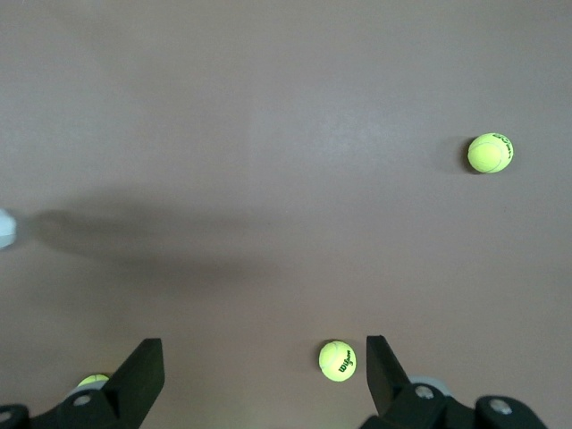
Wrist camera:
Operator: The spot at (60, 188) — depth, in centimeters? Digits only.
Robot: 62.7
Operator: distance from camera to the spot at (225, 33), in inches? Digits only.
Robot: 23.1
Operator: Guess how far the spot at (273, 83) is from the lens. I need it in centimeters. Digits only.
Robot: 59.8
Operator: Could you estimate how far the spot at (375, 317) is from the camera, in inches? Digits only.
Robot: 25.9
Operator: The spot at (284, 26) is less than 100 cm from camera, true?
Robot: Yes.
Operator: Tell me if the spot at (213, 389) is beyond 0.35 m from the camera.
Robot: Yes.
